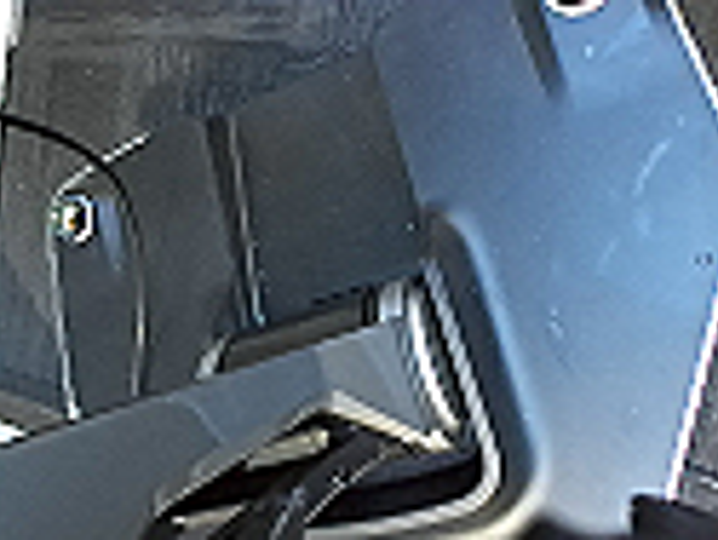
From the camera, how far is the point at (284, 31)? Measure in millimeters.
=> About 755 mm
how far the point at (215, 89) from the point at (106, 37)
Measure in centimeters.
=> About 23.1 cm
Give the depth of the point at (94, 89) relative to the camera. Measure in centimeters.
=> About 87.3 cm
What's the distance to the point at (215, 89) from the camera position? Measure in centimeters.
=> About 80.5 cm
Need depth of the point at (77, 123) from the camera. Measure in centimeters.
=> About 88.7 cm
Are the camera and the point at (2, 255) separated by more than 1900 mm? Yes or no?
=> No
